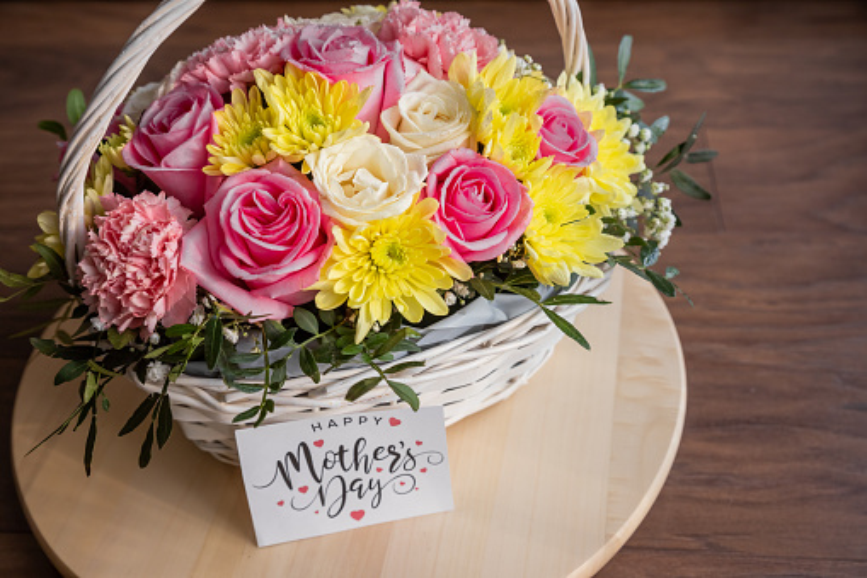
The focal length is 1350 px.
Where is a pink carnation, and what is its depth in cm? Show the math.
Pixel: (138, 263)
Edges: (142, 193), (142, 333)
Size in pixels = 333 - 193 = 140 px
True size ~ 5.9 cm
Depth = focal length * true size / size in pixels = 1350 * 5.9 / 140 = 56.9 cm
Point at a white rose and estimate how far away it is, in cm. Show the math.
Pixel: (365, 179)
Edges: (314, 178), (423, 181)
Size in pixels = sqrt((423 - 314)**2 + (181 - 178)**2) = 109 px
True size ~ 4.6 cm
Depth = focal length * true size / size in pixels = 1350 * 4.6 / 109 = 57.0 cm
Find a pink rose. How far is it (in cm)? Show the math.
Pixel: (261, 241)
Edges: (230, 306), (293, 169)
Size in pixels = sqrt((293 - 230)**2 + (306 - 169)**2) = 151 px
True size ~ 6.3 cm
Depth = focal length * true size / size in pixels = 1350 * 6.3 / 151 = 56.3 cm
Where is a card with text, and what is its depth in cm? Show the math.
Pixel: (344, 471)
Edges: (246, 486), (447, 456)
Size in pixels = sqrt((447 - 246)**2 + (486 - 456)**2) = 203 px
True size ~ 9.4 cm
Depth = focal length * true size / size in pixels = 1350 * 9.4 / 203 = 62.5 cm
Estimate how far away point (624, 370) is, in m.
0.717
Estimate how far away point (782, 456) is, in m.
0.818
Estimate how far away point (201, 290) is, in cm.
58.5
